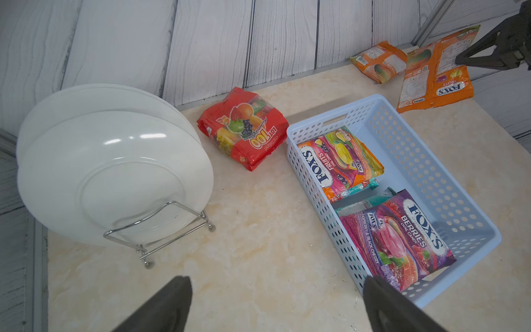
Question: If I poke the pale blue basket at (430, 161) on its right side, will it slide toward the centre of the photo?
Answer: Yes.

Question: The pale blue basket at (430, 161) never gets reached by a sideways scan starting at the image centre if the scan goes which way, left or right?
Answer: Left.

